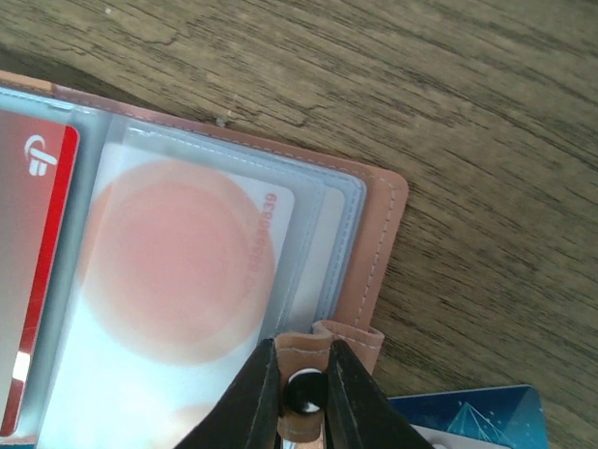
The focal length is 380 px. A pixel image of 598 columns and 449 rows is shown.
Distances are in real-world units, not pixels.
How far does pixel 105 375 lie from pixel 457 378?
0.093 meters

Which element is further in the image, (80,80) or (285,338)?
(80,80)

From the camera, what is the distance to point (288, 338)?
84mm

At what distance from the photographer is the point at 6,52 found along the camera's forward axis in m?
0.115

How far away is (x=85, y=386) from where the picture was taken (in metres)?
0.099

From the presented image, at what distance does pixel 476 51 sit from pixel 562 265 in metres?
0.058

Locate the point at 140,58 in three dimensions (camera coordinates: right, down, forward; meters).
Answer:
(-0.046, -0.048, 0.108)

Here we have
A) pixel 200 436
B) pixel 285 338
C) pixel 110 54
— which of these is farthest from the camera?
pixel 110 54

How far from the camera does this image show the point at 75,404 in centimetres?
9.9

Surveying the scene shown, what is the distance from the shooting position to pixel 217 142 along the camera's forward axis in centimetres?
9.3

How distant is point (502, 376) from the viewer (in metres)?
0.099

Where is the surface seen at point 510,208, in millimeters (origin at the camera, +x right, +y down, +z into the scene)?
(54, -4, 96)

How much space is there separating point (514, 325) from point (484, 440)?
0.105ft

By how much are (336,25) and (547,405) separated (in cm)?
11.4

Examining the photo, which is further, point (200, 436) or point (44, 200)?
point (44, 200)

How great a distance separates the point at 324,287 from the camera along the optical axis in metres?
0.094

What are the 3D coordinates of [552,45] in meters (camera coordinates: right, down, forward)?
(0.062, -0.044, 0.092)

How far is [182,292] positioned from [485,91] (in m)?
0.092

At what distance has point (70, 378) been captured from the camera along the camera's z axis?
9.9cm

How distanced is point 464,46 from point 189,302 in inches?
3.73

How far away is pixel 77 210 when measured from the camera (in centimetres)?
9.8

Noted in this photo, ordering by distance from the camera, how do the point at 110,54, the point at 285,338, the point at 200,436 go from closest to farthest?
the point at 200,436 < the point at 285,338 < the point at 110,54
